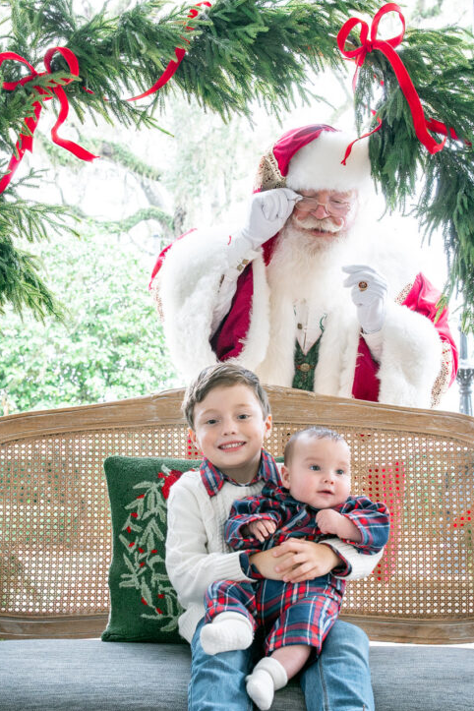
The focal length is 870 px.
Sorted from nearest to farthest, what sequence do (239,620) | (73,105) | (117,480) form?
(239,620) < (117,480) < (73,105)

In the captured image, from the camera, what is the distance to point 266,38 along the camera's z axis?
7.56ft

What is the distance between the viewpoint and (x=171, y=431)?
2.26 meters

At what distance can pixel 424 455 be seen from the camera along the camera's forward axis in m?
2.21

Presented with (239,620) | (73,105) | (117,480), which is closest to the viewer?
(239,620)

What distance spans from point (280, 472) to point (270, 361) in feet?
1.64

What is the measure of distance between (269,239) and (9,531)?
1051 millimetres

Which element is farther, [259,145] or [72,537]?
[259,145]

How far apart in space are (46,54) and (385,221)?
1.06 meters

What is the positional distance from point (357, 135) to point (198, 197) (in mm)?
5264

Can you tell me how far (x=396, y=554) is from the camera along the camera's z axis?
2.15 m

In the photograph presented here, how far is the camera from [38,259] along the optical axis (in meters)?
2.43

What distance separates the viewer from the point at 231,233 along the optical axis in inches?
94.2

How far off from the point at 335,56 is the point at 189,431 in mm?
1069

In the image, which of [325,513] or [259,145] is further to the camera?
[259,145]

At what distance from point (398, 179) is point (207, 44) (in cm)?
62

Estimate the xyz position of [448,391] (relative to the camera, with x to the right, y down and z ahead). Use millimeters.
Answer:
(616, 106, 2525)

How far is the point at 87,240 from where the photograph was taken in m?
7.39

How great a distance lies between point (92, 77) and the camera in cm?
236

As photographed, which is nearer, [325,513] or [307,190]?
[325,513]

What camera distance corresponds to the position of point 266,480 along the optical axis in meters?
1.94

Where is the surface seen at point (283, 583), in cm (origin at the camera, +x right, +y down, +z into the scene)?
(9, 46, 174)

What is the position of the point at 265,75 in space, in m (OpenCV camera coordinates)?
(0.07, -0.75, 2.34)
